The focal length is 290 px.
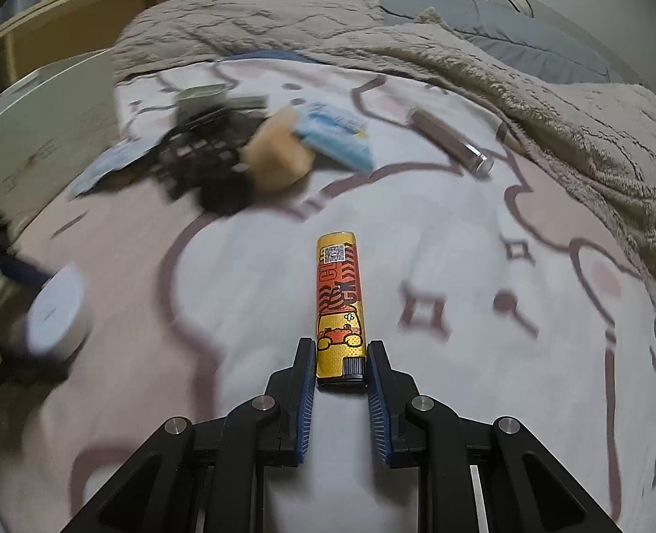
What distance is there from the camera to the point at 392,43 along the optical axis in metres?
0.347

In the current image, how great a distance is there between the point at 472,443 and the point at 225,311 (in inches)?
4.36

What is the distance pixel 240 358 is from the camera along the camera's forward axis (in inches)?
4.41

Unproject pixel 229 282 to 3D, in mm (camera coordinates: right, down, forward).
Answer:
(-48, 7, 135)

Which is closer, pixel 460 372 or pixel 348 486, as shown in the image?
pixel 348 486

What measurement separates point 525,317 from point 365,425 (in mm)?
109

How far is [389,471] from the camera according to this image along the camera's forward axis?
0.287ft

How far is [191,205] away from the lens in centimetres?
17.1

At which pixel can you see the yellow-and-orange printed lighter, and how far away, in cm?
(341,309), 12.2 cm

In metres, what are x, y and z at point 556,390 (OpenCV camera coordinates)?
(0.119, 0.064, 0.105)

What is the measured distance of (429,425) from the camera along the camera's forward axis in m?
0.064

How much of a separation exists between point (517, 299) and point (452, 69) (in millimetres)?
324

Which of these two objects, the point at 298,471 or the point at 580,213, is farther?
the point at 580,213

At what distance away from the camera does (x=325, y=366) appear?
108 mm

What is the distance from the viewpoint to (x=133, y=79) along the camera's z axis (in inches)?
14.21

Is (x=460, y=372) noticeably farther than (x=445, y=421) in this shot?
Yes

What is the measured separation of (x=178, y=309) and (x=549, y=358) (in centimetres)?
19.4

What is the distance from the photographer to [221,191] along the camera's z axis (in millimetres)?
159
